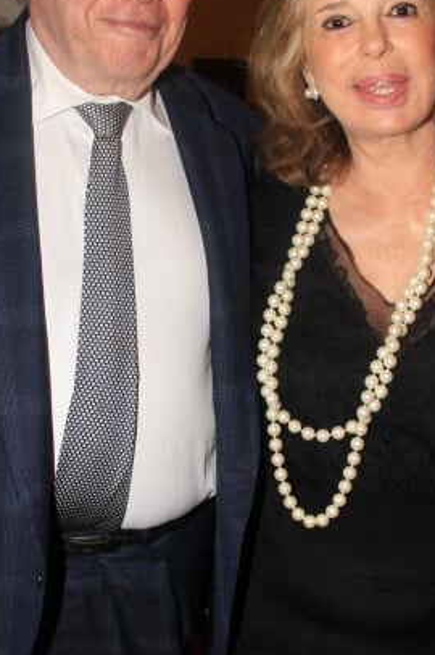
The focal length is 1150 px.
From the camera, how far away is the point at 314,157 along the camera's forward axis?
1.85 meters

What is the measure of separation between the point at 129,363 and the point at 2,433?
0.21 metres

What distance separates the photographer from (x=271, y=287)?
5.84ft

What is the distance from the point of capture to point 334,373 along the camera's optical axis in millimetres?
1706

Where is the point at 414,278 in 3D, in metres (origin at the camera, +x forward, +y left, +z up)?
(1.70, -0.29, 0.07)

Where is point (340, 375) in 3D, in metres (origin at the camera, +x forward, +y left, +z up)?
(1.70, -0.18, -0.07)

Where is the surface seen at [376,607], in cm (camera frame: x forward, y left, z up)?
(169, -24, -42)

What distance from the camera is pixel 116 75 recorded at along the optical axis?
162 centimetres

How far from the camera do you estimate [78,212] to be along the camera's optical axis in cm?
162

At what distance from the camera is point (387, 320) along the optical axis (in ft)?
5.58

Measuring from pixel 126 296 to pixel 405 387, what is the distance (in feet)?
1.40

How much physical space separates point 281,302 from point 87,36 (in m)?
0.48

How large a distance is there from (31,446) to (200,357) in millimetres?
302

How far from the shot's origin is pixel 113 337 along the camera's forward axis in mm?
1597

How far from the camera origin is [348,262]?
1745 millimetres

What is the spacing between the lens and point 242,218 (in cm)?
177

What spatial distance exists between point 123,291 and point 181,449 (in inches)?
9.8

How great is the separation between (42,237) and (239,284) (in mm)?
305
